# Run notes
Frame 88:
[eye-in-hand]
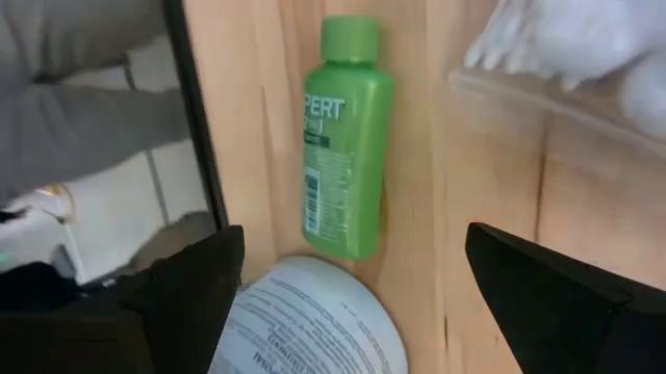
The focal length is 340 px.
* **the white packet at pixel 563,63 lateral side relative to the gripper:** right
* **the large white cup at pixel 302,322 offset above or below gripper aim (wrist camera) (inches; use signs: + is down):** 2.4
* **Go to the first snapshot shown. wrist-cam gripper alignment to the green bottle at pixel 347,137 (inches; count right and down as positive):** (-0.2, -1.1)
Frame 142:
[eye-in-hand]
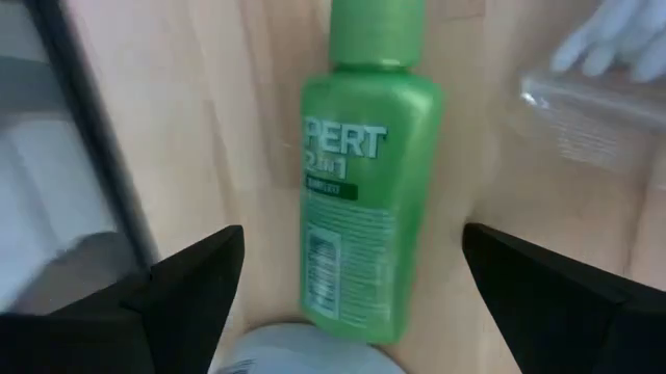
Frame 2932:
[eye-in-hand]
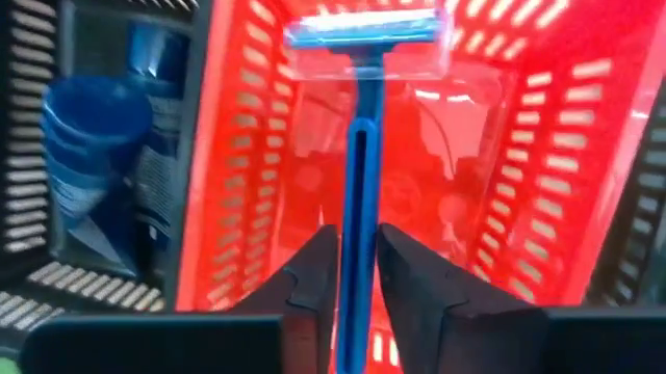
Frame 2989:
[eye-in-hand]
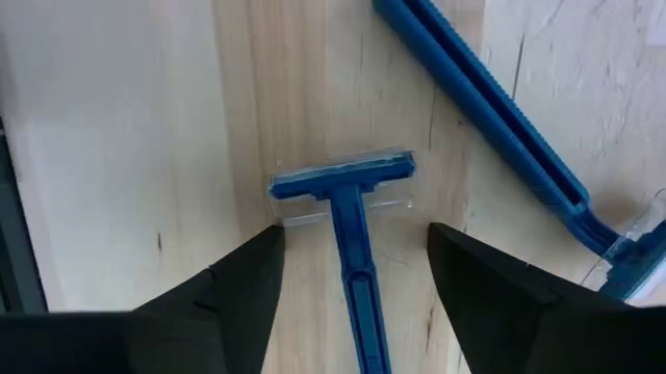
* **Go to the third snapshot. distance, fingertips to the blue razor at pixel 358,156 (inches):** 1.2
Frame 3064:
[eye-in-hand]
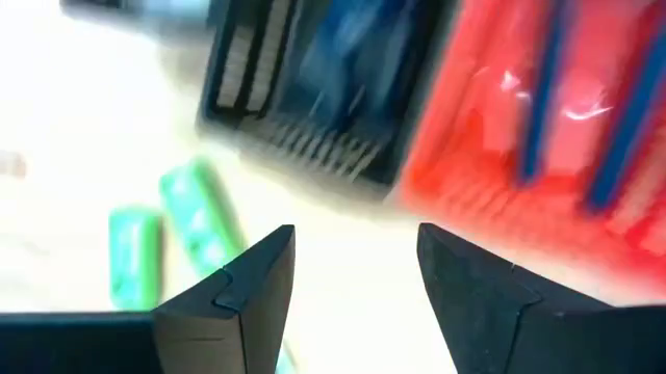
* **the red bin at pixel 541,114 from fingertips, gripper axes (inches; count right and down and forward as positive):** (3.8, -1.2, 3.1)
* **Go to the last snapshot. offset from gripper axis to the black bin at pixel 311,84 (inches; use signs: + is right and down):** (-0.9, -1.6)
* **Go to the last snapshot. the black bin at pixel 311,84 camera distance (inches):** 7.9
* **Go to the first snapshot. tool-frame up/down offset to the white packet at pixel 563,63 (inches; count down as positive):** -2.2
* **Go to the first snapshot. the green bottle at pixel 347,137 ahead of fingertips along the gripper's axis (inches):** 1.2
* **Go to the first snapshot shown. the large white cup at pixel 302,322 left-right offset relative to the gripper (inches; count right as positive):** -1.0
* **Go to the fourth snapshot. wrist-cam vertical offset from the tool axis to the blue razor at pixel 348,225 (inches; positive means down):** -0.6
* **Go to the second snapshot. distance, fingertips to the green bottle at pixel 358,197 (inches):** 1.2
